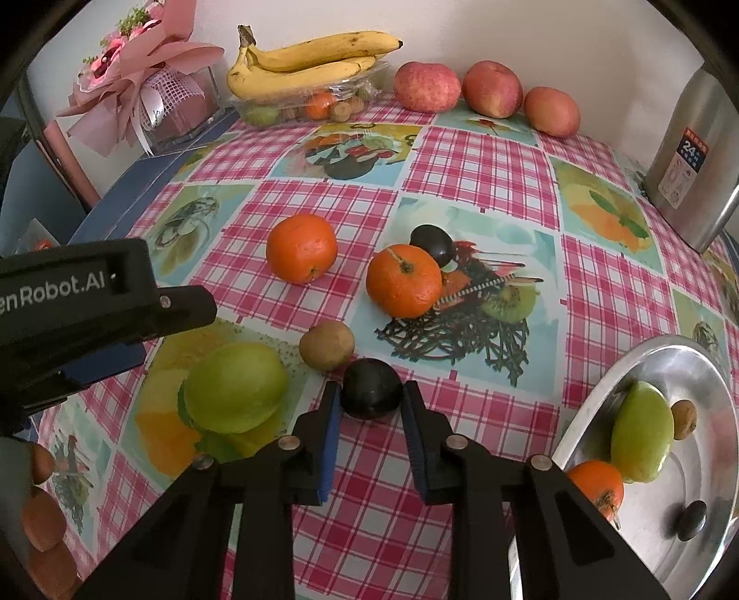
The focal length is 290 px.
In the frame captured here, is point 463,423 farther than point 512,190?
No

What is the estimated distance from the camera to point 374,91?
0.257 metres

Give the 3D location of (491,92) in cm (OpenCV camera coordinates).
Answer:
(14.0, -25.7, 22.3)

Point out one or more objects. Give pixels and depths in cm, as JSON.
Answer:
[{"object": "green fruit", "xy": [234, 387], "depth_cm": 10.5}, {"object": "steel bowl", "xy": [600, 392], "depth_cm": 8.6}, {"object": "brown kiwi", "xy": [326, 345], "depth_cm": 12.5}, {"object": "checked tablecloth", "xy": [486, 152], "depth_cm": 21.1}, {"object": "dark plum", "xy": [371, 390], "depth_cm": 11.2}]

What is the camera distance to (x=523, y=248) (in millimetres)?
161

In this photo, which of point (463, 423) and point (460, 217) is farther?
point (460, 217)

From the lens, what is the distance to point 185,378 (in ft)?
0.470

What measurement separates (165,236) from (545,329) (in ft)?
1.023

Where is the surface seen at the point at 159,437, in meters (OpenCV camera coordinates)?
(-0.128, 0.073, 0.126)

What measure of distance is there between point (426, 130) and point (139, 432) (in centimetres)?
35.2

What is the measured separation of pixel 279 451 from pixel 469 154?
256 millimetres

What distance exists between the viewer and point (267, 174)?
225 mm

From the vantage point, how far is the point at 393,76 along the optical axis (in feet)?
0.919

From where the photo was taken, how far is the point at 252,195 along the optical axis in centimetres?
21.5

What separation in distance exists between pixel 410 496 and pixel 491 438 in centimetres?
4.5

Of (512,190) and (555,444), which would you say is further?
(512,190)

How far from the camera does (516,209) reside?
0.176 m

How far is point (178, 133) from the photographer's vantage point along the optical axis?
0.321 meters
